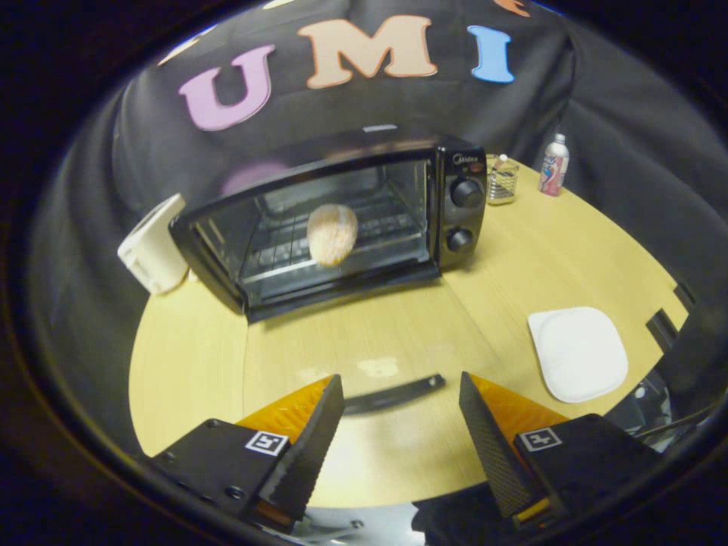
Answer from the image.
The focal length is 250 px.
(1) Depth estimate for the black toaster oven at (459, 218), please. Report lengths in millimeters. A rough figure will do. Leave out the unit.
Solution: 267
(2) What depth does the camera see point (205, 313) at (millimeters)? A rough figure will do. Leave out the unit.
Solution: 368
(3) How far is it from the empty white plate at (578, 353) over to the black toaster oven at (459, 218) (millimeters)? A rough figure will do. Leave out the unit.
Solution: 235
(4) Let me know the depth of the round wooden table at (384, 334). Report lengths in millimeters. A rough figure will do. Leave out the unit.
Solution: 291
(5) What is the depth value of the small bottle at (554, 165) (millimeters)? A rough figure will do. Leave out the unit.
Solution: 412
